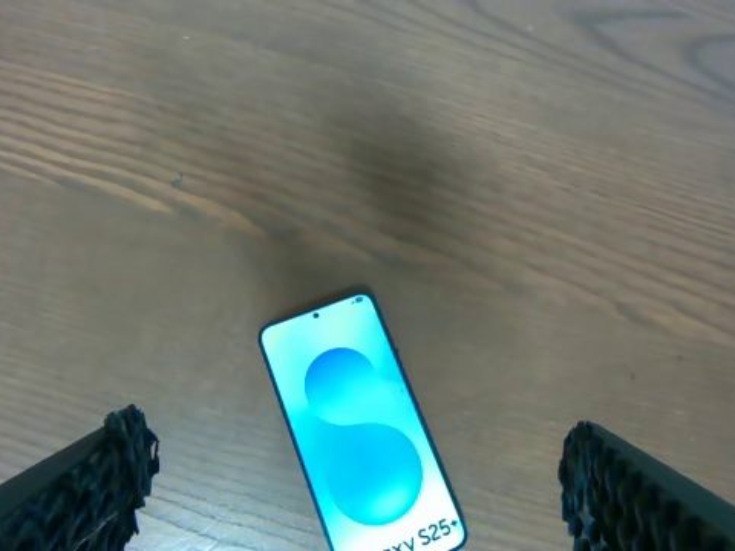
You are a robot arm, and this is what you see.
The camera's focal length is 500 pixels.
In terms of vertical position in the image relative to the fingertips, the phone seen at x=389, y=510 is further down.
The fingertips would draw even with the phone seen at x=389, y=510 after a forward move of 4.7 inches.
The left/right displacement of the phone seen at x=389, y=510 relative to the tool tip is 0.7 inches to the right.
